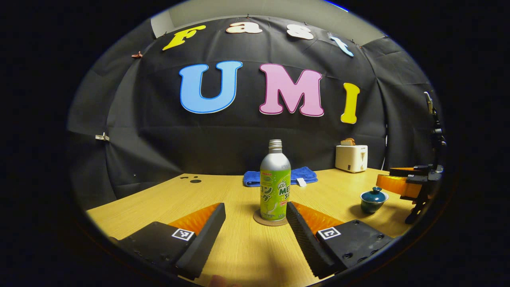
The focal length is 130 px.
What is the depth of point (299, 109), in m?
0.56
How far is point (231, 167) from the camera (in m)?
0.59
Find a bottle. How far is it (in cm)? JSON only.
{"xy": [275, 166], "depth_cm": 20.9}
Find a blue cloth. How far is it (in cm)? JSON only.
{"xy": [303, 172], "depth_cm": 55.1}
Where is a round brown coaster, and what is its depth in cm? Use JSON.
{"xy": [269, 223], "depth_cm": 20.7}
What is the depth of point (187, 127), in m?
0.53
